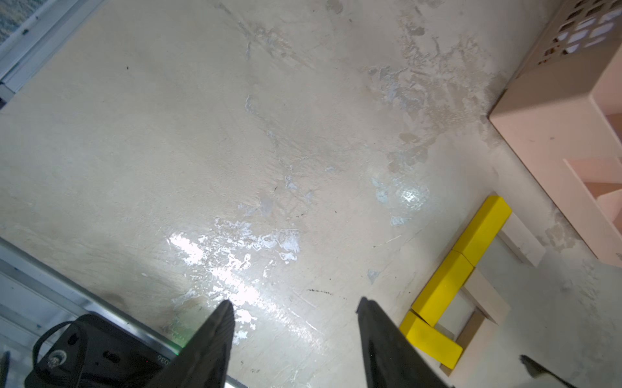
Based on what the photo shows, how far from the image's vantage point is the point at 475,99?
28.9 centimetres

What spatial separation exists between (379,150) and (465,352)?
10.88 inches

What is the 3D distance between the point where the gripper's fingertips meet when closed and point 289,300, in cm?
16.2

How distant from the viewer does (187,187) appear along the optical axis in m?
0.21

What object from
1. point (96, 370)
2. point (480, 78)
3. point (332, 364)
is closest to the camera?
point (96, 370)

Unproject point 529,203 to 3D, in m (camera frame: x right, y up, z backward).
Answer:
(0.328, -0.019, -0.316)

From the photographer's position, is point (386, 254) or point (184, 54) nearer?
point (184, 54)

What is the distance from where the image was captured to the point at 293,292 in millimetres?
243

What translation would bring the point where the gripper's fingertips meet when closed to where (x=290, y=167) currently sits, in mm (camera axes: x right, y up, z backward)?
(-15, 74, -142)

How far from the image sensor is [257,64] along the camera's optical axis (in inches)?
8.86

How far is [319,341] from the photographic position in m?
0.25

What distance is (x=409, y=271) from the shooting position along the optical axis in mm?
276

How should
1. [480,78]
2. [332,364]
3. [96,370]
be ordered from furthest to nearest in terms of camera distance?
[480,78], [332,364], [96,370]

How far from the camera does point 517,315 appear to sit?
320 millimetres

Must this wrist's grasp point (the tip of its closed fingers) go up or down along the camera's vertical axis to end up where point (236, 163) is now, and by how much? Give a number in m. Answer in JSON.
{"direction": "up", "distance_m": 0.076}

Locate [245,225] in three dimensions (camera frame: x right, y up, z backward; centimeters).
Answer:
(-6.2, -3.5, -22.8)

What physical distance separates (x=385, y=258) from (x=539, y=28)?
1.240 feet

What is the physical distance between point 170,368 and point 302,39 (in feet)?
0.88

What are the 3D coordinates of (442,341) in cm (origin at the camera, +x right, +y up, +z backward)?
(17.5, -18.1, -27.5)

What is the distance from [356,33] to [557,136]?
0.25 metres

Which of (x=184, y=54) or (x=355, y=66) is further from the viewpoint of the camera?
(x=355, y=66)

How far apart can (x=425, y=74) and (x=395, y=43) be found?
0.05 metres

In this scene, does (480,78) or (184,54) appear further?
(480,78)

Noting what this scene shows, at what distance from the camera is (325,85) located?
242mm

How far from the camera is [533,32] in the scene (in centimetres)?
30.7

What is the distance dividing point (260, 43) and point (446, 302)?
1.174ft

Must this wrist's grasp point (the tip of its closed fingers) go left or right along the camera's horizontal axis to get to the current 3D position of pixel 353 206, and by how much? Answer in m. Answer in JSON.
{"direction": "right", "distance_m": 0.058}
